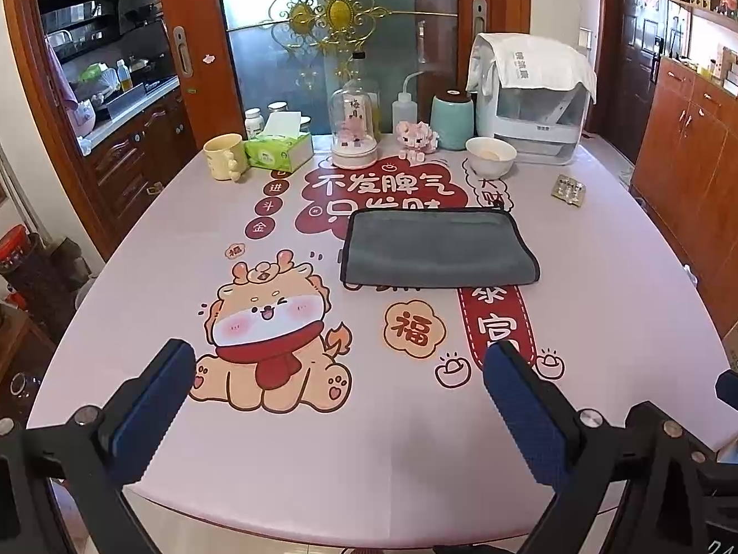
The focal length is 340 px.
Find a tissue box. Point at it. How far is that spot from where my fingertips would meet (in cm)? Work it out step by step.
Where the fingertips would meet: pixel (334, 335), depth ≈ 13.1 cm
Tissue box: pixel (270, 153), depth ≈ 75.0 cm
Ahead = object depth - fingertip depth = 75.0 - 13.1 = 61.9 cm
Right of the fingertips ≈ -14.6 cm
Down from the fingertips ≈ -24.4 cm
Distance = sqrt(ahead^2 + right^2 + down^2) = sqrt(61.9^2 + (-14.6)^2 + (-24.4)^2) = 68.1 cm
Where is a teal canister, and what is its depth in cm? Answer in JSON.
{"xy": [453, 108], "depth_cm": 72.3}
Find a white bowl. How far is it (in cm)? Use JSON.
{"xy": [491, 155], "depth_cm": 68.2}
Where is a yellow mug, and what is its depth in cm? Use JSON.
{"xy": [224, 153], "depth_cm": 70.7}
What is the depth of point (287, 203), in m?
0.675
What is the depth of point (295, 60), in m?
0.831
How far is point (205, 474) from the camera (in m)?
0.299
